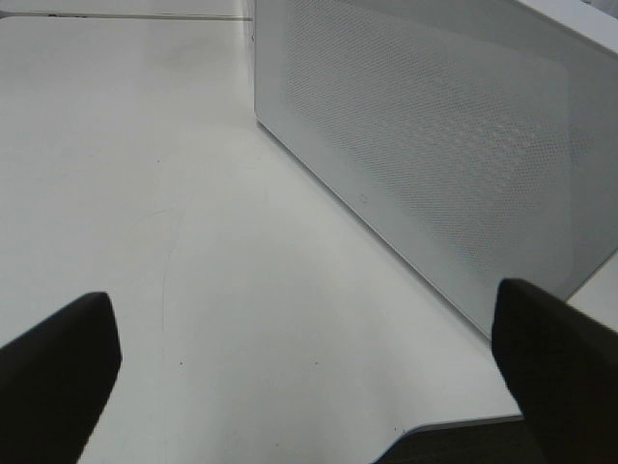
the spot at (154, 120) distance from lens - 55 cm.
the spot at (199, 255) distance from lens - 43 cm.
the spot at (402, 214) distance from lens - 41 cm.
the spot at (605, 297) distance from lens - 44 cm.
